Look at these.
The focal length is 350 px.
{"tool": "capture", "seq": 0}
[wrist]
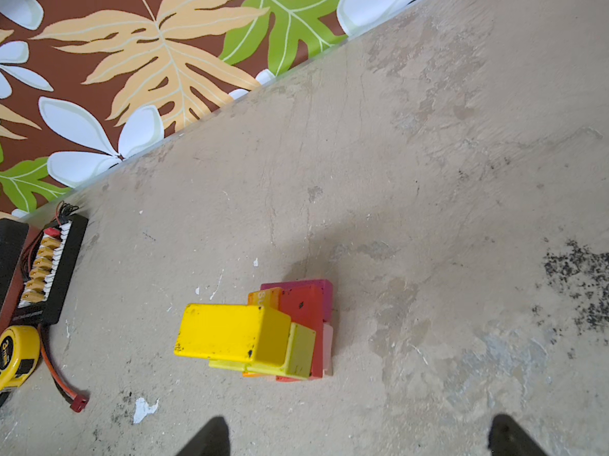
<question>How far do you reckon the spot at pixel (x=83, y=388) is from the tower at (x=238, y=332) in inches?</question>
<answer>~12 in.</answer>
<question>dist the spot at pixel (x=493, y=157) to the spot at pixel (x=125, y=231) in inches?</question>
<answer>~17 in.</answer>
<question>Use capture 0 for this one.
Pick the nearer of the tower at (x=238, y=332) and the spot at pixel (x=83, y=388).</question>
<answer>The tower at (x=238, y=332).</answer>
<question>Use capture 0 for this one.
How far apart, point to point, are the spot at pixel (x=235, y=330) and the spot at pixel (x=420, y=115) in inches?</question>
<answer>~10 in.</answer>
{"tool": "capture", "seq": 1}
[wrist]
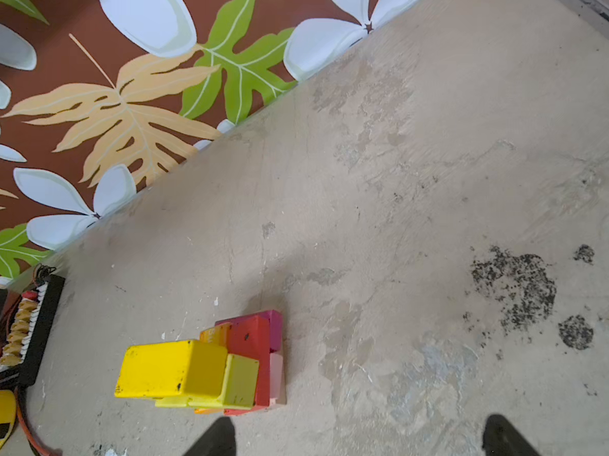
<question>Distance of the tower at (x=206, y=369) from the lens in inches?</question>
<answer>~8 in.</answer>
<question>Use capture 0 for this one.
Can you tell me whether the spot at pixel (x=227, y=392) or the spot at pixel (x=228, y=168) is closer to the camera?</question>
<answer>The spot at pixel (x=227, y=392).</answer>
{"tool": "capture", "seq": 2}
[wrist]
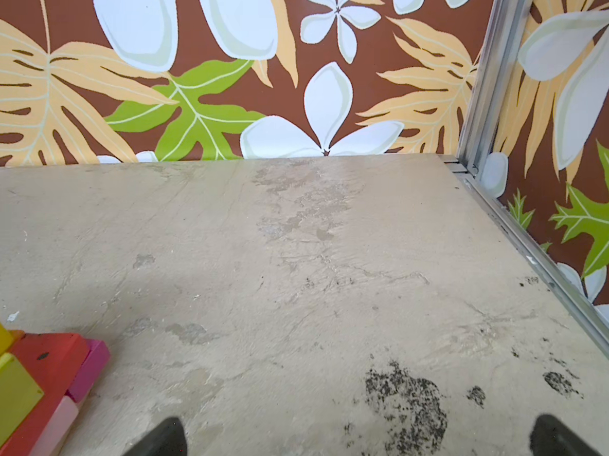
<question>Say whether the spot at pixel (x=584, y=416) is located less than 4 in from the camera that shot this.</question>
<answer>No.</answer>
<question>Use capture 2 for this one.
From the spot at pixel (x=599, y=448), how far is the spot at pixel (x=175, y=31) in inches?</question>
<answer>~20 in.</answer>
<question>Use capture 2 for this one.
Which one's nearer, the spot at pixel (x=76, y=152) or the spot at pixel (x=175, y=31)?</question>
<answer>The spot at pixel (x=175, y=31).</answer>
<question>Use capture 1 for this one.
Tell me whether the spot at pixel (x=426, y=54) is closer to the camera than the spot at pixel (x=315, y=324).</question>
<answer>No.</answer>
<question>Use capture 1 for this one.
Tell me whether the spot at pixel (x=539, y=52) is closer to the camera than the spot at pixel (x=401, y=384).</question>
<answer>No.</answer>
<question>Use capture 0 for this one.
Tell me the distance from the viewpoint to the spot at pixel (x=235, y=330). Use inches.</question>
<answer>~8 in.</answer>
